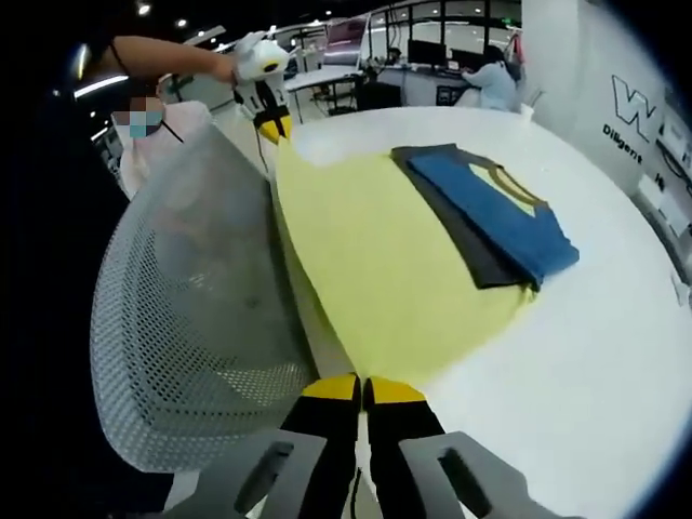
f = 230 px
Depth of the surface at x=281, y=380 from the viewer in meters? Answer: 0.159
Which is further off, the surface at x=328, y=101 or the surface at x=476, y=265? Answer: surface at x=328, y=101
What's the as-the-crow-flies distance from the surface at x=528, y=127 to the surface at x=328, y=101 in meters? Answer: 3.901
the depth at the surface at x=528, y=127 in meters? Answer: 0.606
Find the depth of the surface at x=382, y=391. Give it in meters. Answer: 0.092
